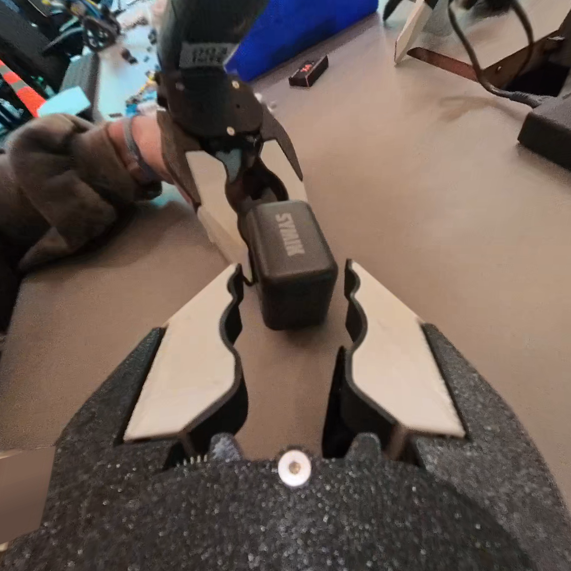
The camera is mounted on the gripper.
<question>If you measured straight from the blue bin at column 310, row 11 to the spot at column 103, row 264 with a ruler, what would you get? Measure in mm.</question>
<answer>My estimate is 486mm.</answer>
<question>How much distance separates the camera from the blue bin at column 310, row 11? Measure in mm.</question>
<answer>I'd estimate 439mm.</answer>
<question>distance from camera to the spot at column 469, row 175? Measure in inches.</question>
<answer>Estimated at 9.1in.</answer>
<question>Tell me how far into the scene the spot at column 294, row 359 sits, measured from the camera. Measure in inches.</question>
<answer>Depth: 7.7in.</answer>
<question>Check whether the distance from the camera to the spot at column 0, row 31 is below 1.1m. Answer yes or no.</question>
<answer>No</answer>
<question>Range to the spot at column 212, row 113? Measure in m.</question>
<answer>That's 0.211m.</answer>
